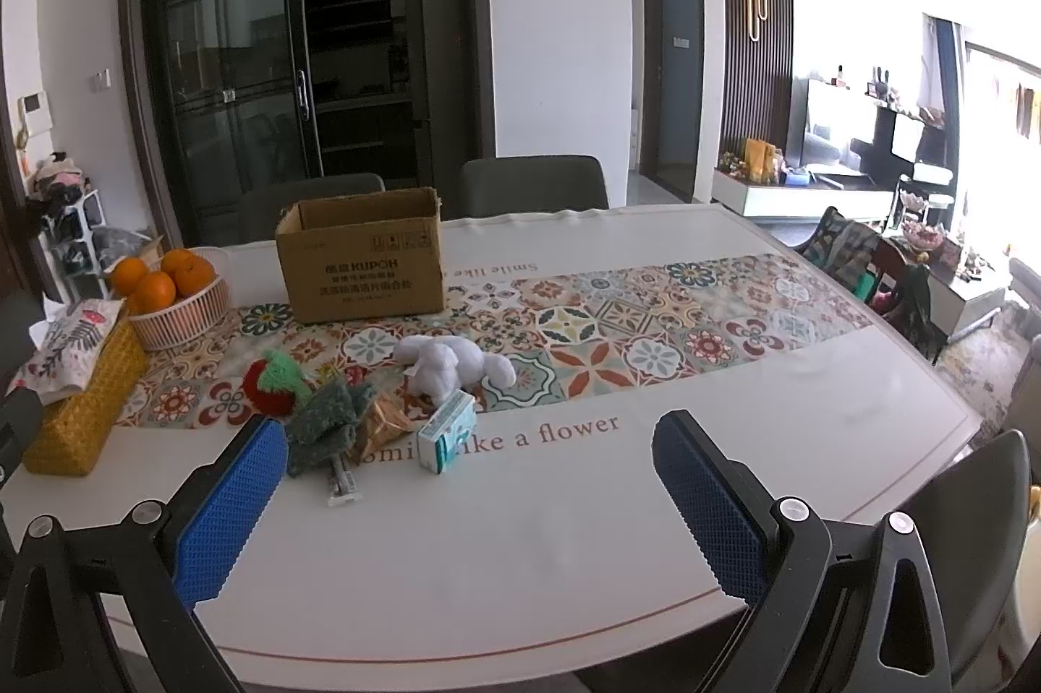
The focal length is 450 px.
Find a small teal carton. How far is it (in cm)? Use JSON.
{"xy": [443, 433], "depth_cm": 39.2}
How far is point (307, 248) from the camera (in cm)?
58.3
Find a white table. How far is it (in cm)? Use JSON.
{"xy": [715, 405], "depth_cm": 45.4}
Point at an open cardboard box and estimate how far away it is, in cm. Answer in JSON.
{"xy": [362, 255], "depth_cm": 59.6}
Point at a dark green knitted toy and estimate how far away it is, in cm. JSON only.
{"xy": [325, 426], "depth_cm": 39.5}
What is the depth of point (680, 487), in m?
0.090
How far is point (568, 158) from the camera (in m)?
1.047
